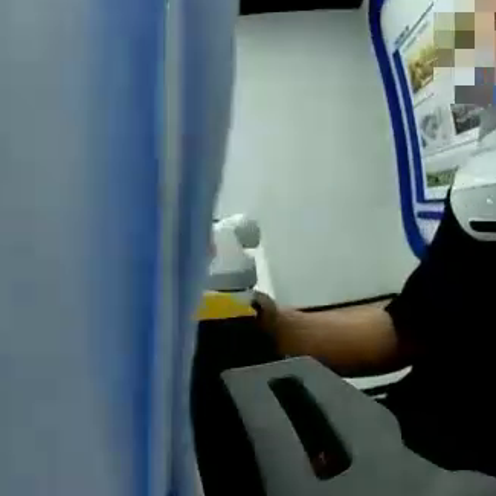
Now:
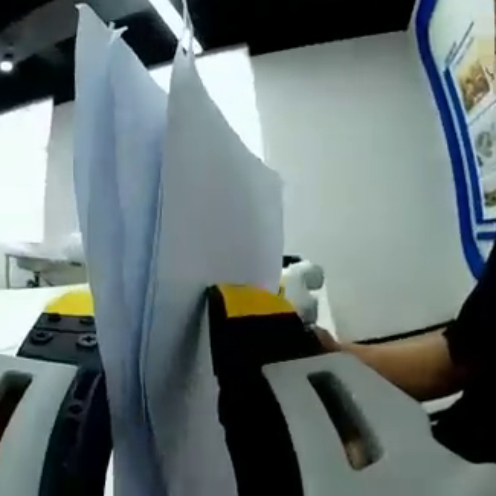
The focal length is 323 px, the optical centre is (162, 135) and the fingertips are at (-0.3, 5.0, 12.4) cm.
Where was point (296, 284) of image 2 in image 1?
[228, 241]
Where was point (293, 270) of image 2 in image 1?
[225, 225]
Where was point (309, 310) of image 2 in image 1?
[246, 272]
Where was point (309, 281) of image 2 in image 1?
[242, 239]
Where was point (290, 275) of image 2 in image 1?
[221, 231]
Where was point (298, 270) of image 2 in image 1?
[230, 225]
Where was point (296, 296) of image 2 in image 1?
[229, 254]
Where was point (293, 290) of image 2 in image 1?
[225, 247]
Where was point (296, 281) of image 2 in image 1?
[228, 238]
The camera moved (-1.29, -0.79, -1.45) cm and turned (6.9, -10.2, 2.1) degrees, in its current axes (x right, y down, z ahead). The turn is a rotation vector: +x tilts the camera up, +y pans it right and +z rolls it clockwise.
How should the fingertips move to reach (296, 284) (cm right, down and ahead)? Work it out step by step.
Same point in image 1: (228, 241)
Lens distortion: too large to triangulate
Estimated depth ≈ 28.4 cm
Right of the camera ≈ 13.7 cm
Down from the camera ≈ 15.3 cm
Offset = (right, down, depth) - fingertips = (13.7, 15.3, 28.4) - (-0.3, 5.0, 12.4) = (14.0, 10.3, 16.0) cm
Between the fingers? no
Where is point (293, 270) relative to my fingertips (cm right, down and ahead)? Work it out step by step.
Same point in image 1: (225, 225)
Lens distortion: too large to triangulate
Estimated depth ≈ 29.6 cm
Right of the camera ≈ 13.7 cm
Down from the camera ≈ 14.2 cm
Offset = (right, down, depth) - fingertips = (13.7, 14.2, 29.6) - (-0.3, 5.0, 12.4) = (14.0, 9.2, 17.2) cm
Between the fingers? no
